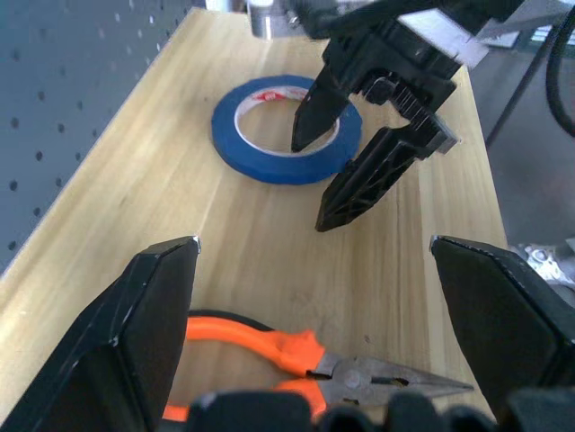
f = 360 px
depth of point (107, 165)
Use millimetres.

249 mm

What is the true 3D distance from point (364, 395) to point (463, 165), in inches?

7.0 in

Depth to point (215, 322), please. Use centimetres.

16.8 cm

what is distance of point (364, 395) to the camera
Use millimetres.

158 mm

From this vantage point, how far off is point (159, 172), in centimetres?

24.5 cm

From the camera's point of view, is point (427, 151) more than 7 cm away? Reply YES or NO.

YES

